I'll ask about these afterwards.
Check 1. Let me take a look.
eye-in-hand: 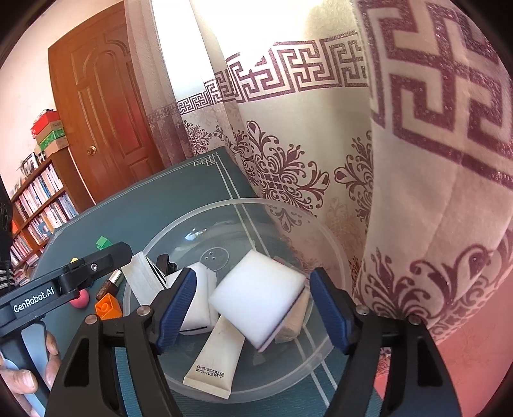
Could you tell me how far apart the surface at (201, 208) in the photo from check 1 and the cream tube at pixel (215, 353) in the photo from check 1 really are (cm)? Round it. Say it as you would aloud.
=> Eighteen centimetres.
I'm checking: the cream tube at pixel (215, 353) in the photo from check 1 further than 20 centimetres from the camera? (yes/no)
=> No.
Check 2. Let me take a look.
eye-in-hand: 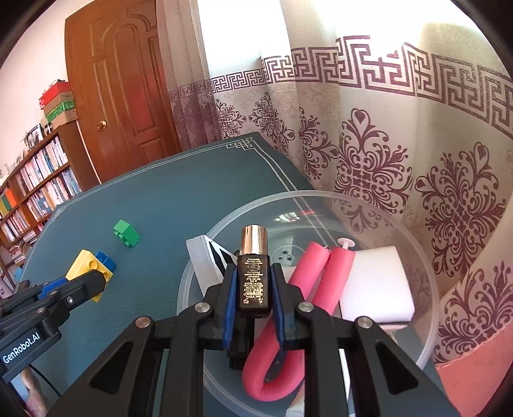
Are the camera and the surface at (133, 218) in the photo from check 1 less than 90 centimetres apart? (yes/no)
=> Yes.
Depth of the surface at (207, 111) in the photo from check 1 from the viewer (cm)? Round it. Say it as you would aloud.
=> Fifty-two centimetres.
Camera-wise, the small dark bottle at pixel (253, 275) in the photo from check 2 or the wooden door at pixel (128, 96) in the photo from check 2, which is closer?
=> The small dark bottle.
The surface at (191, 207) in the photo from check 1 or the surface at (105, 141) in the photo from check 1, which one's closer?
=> The surface at (191, 207) in the photo from check 1.
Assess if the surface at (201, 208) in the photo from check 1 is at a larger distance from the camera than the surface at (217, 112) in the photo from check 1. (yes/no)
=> No.
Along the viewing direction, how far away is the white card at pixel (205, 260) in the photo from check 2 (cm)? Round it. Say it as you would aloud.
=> Fourteen centimetres.
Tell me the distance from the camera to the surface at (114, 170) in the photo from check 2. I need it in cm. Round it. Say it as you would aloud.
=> One hundred fifteen centimetres.
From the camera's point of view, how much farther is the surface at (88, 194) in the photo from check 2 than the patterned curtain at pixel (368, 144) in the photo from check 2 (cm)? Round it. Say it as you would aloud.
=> Thirty-one centimetres.
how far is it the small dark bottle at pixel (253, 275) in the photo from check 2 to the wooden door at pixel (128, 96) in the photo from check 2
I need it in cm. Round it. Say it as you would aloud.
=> One hundred forty-three centimetres.
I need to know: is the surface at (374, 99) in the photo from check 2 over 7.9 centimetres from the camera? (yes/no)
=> Yes.
